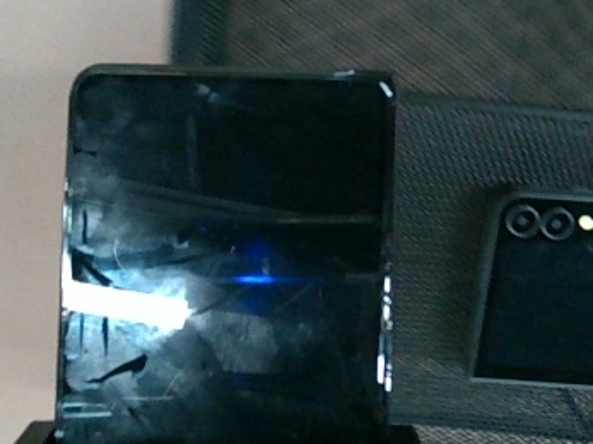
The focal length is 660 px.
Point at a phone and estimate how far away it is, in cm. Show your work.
Position in the image: (576, 262)
Edges: (563, 385), (587, 193)
Apparent size = sqrt((587 - 563)**2 + (385 - 193)**2) = 193 px
True size ~ 8.0 cm
Depth = focal length * true size / apparent size = 660 * 8.0 / 193 = 27.4 cm
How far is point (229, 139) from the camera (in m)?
0.14
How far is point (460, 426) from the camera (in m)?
0.38
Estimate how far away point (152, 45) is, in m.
0.38
